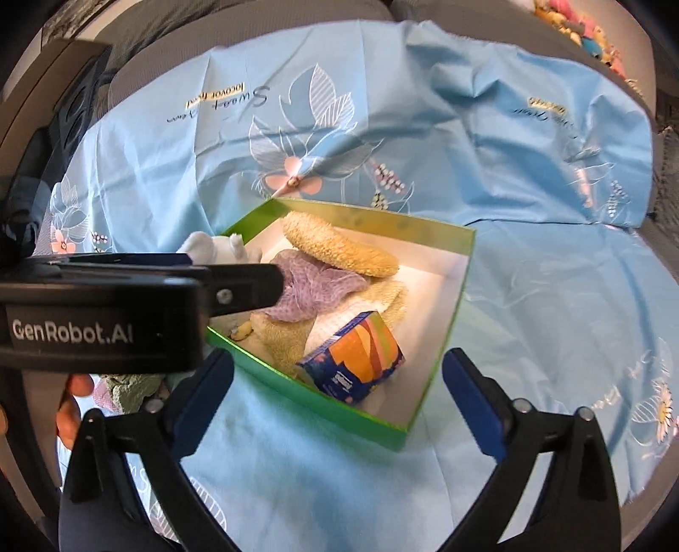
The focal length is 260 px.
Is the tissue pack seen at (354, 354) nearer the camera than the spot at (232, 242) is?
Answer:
Yep.
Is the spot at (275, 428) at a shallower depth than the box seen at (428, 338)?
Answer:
Yep.
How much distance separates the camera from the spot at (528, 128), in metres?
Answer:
About 0.278 metres.
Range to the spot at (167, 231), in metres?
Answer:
About 0.358 metres.
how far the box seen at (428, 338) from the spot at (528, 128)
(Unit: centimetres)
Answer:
About 36.4 centimetres.
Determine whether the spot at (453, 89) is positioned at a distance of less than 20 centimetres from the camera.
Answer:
Nope.
